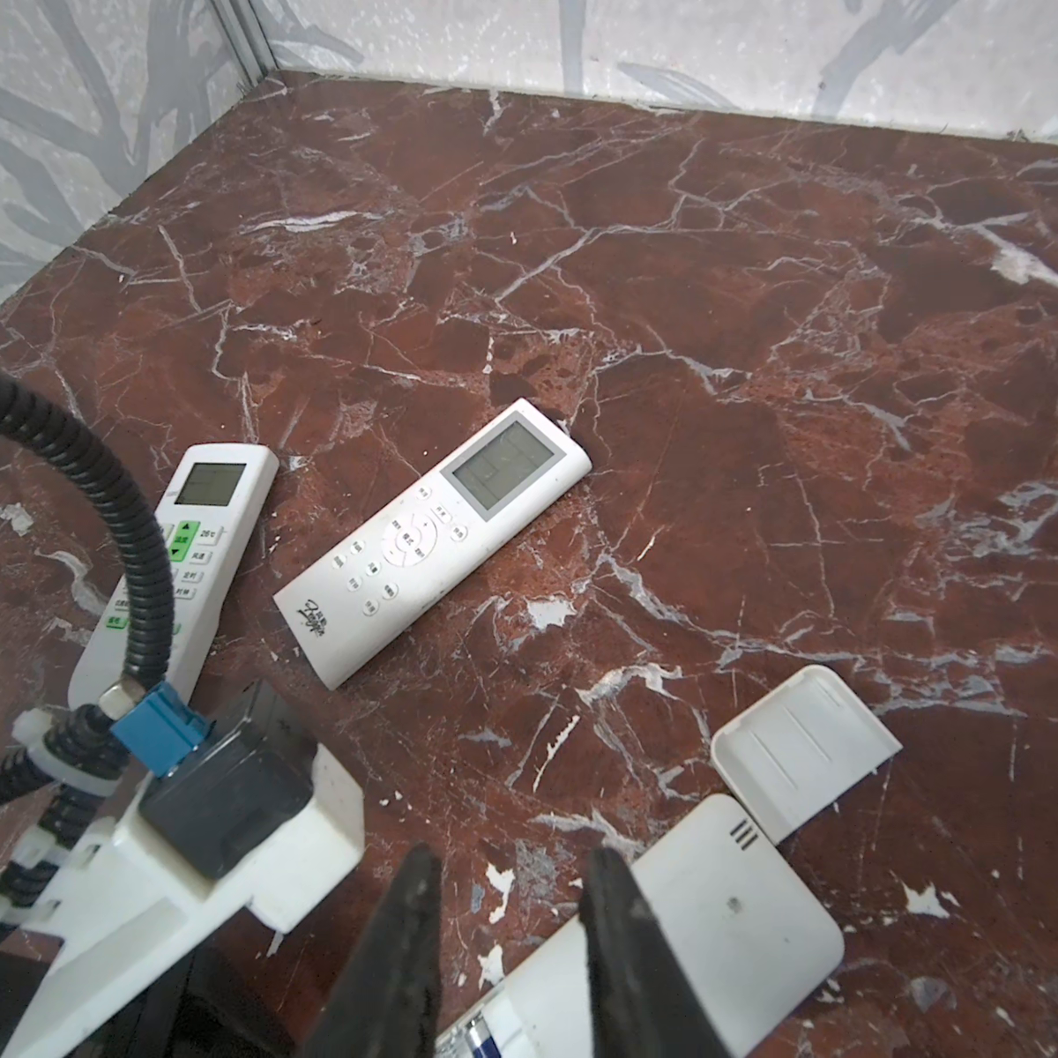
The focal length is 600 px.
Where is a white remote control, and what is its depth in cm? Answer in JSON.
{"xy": [371, 585], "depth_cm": 26.9}
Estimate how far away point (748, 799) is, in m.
0.21
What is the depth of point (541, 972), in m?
0.07
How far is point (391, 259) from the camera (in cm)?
41.7
